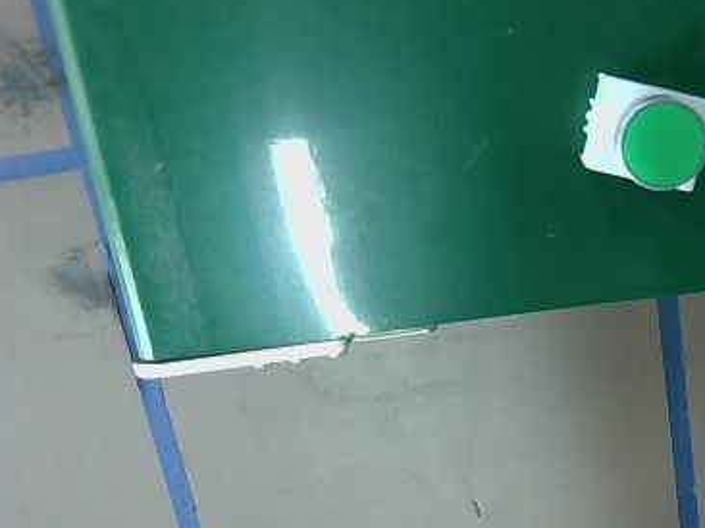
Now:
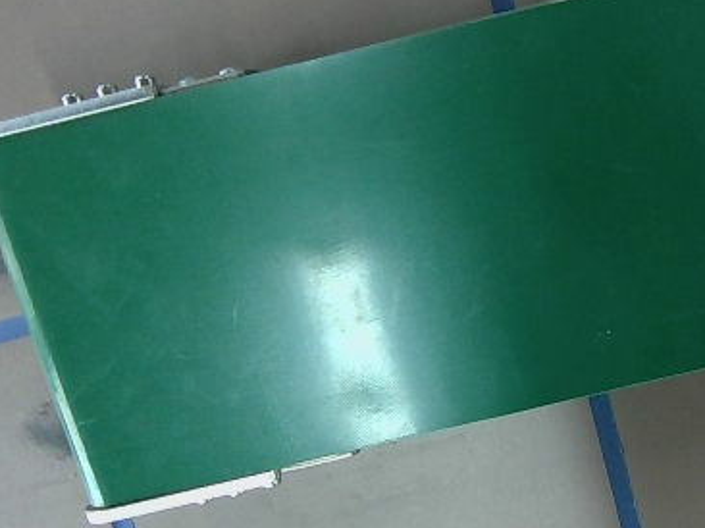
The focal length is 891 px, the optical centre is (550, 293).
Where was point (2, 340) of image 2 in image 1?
[32, 174]
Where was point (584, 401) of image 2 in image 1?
[648, 304]
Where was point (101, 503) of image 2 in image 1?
[150, 357]
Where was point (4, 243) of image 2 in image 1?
[69, 59]
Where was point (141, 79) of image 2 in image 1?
out of view
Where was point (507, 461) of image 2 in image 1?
[564, 357]
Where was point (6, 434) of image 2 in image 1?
[29, 278]
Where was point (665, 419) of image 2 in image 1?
out of view
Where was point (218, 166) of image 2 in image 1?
out of view
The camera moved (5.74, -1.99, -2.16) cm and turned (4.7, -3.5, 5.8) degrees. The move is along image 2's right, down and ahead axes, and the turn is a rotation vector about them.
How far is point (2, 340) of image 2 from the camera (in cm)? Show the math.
Same point in image 1: (32, 174)
Lens distortion: small
Corrected for the turn = (32, 174) rotated by (-4.7, 3.5, -5.8) degrees = (99, 298)
Shift in x = 99 - 2 = 97 px
Pixels from centre = 99 - 550 = -451 px
Depth = (focal length · move right - pixels from centre · move ahead) / shift = (891 · 5.74 - (-451) · (-2.16)) / 97 = (5114.34 - 974.16) / 97 = 4140.18 / 97 = 42.7 cm
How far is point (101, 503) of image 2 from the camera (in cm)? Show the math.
Same point in image 1: (150, 357)
Lens distortion: small
Corrected for the turn = (150, 357) rotated by (-4.7, 3.5, -5.8) degrees = (222, 465)
Shift in x = 222 - 101 = 121 px
Pixels from centre = 222 - 550 = -328 px
Depth = (focal length · move right - pixels from centre · move ahead) / shift = (891 · 5.74 - (-328) · (-2.16)) / 121 = (5114.34 - 708.48) / 121 = 4405.86 / 121 = 36.4 cm
